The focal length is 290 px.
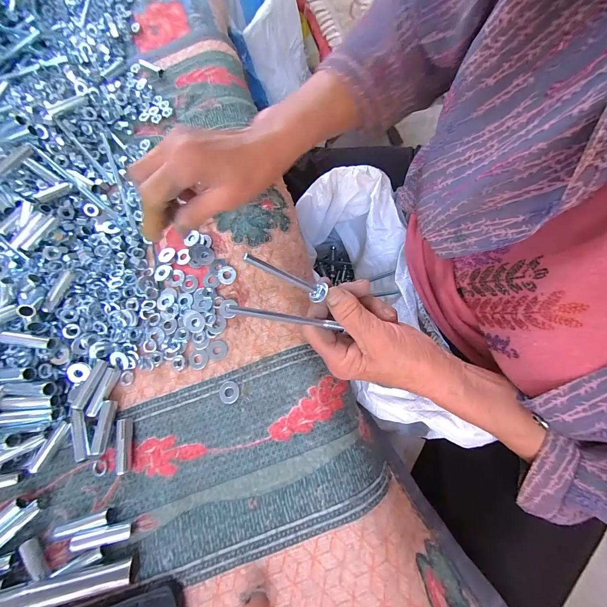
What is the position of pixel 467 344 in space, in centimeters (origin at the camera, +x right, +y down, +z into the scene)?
(17.2, 4.3, 30.3)

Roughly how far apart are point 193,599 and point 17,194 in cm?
40.7

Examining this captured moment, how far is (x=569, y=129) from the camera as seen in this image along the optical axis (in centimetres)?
14.7

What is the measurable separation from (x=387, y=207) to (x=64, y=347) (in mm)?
386

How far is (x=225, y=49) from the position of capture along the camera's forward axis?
1.262 feet

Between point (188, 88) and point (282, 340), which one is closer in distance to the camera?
point (282, 340)

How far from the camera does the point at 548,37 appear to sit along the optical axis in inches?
6.46

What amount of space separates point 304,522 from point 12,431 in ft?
0.82

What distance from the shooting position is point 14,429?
0.24 meters

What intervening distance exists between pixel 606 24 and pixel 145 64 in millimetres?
454

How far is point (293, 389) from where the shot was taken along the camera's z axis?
0.823 feet

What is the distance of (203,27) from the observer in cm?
39.5

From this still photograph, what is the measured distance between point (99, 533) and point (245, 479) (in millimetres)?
113

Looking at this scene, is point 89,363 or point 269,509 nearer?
point 269,509

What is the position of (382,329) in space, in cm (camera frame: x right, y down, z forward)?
(6.0, 2.0, 22.2)

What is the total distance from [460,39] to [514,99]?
87 mm

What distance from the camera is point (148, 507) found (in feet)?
0.76

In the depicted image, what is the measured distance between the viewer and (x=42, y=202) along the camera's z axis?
29.6cm

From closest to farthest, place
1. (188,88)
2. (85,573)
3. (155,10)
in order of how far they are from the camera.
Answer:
(85,573), (188,88), (155,10)

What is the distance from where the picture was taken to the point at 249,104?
14.30 inches

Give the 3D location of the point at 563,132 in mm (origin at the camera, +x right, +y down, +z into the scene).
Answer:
(134, -88, 149)

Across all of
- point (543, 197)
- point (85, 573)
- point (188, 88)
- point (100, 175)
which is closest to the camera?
point (543, 197)

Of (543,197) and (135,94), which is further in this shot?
(135,94)
